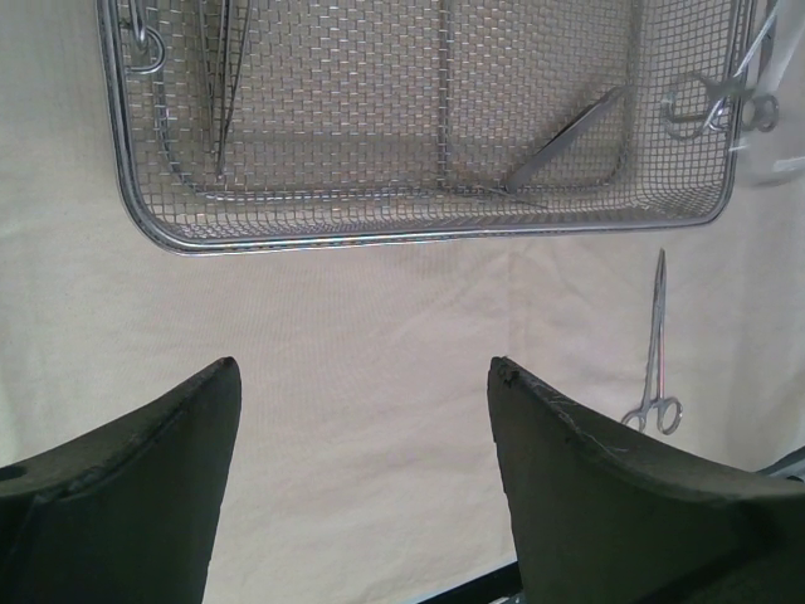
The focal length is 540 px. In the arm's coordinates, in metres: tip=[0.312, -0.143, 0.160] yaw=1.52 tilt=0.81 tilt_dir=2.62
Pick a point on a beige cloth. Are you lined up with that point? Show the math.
Beige cloth: pixel (23, 324)
Spot straight below the gripper: (242, 293)
Gap right in the picture ≈ -0.098 m
Gap up in the picture ≈ -0.007 m
Picture right, in the arm's axes = (cos(yaw), sin(yaw)) = (cos(1.52), sin(1.52)) = (0.051, 0.999)
Picture up, in the arm's axes = (-sin(yaw), cos(yaw)) = (-0.999, 0.051)
Move = gap right × picture right + gap up × picture up = -0.098 × (0.051, 0.999) + (-0.007) × (-0.999, 0.051) = (0.002, -0.098) m
Target = tip + move = (0.312, -0.143) + (0.002, -0.098) = (0.314, -0.241) m
Length of the move = √(0.002² + (-0.098)²) = 0.098 m
Lined up (within 0.02 m)? 0.098 ≥ 0.02, so no
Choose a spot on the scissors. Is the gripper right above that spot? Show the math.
Scissors: pixel (657, 402)
Spot straight below the gripper: (242, 293)
Gap right in the picture ≈ 0.339 m
Gap up in the picture ≈ -0.118 m
Picture right, in the arm's axes = (cos(yaw), sin(yaw)) = (cos(1.52), sin(1.52)) = (0.051, 0.999)
Picture up, in the arm's axes = (-sin(yaw), cos(yaw)) = (-0.999, 0.051)
Move = gap right × picture right + gap up × picture up = 0.339 × (0.051, 0.999) + (-0.118) × (-0.999, 0.051) = (0.135, 0.333) m
Target = tip + move = (0.312, -0.143) + (0.135, 0.333) = (0.447, 0.190) m
Length of the move = √(0.135² + 0.333²) = 0.359 m
Lined up (within 0.02 m)? 0.359 ≥ 0.02, so no
